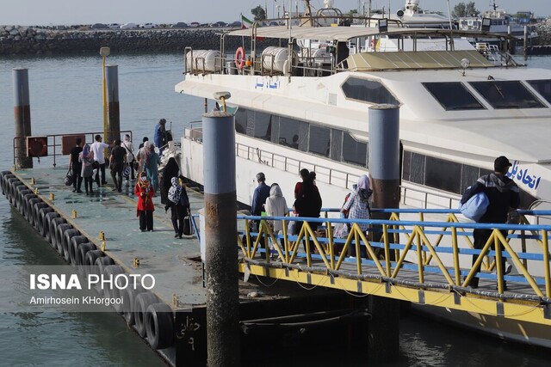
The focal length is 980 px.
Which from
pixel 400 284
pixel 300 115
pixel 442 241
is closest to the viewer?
pixel 400 284

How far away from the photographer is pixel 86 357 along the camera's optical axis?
52.0ft

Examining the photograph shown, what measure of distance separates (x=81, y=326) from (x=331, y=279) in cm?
574

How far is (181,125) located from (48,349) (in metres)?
30.2

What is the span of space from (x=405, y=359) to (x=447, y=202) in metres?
2.57

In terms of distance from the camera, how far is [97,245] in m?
17.7

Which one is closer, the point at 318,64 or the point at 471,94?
the point at 471,94

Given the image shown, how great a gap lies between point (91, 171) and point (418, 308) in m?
9.04

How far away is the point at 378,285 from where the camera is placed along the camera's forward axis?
12703mm

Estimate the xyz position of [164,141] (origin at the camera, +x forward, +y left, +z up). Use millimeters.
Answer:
(25953, 2939, 1112)

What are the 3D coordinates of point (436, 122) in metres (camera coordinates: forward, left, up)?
(16.48, -2.70, 1.02)

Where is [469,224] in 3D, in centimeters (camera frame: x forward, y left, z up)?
(1148, -226, -48)

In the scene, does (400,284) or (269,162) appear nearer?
(400,284)

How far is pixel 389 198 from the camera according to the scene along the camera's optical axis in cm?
1376

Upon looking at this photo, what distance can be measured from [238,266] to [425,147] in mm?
3769

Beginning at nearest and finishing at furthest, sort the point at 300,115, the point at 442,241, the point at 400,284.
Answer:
the point at 400,284 < the point at 442,241 < the point at 300,115

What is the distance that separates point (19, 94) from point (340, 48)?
11342 millimetres

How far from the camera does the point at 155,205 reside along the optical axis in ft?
68.0

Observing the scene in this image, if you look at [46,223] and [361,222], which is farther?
[46,223]

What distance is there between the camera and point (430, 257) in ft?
44.5

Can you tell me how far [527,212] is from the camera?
498 inches

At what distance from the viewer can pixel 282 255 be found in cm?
1411

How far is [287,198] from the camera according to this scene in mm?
19984
